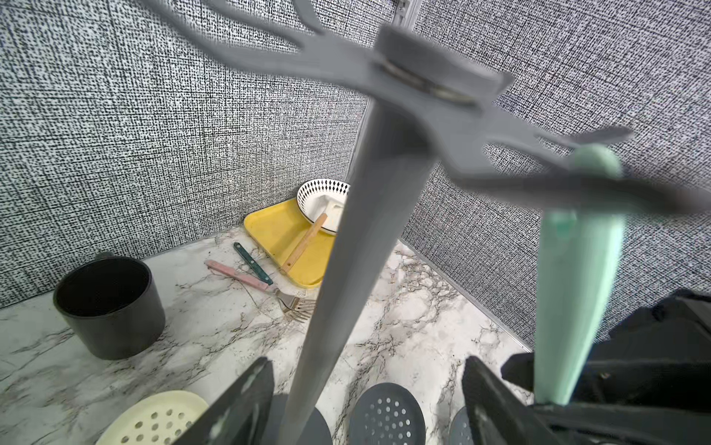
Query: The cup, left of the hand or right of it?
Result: Left.
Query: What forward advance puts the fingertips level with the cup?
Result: Approx. 17.8 cm.
